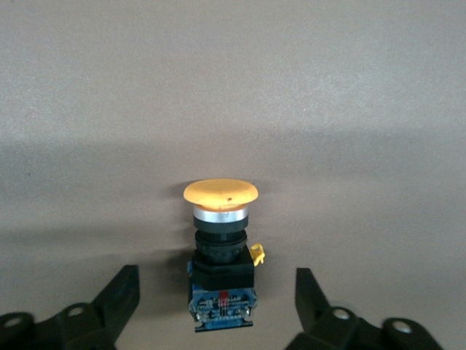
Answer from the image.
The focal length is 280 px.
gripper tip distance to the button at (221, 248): 1.3 in
